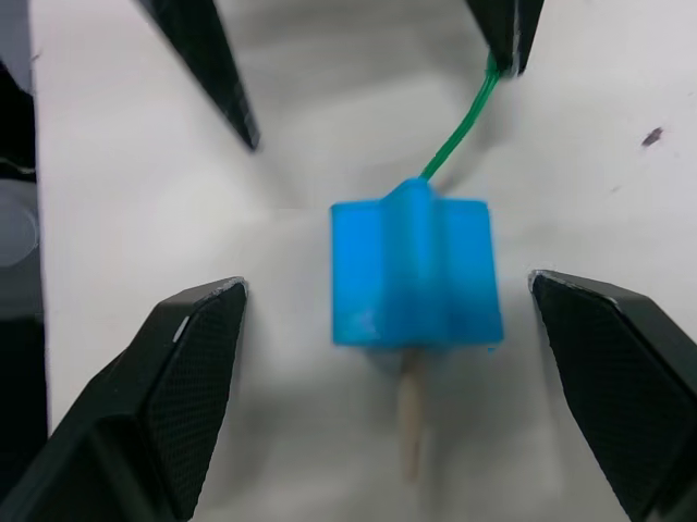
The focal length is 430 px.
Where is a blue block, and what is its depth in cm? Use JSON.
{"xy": [415, 276], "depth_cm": 8.1}
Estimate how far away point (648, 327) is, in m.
0.067
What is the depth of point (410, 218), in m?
0.086
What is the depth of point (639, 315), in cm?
6.9
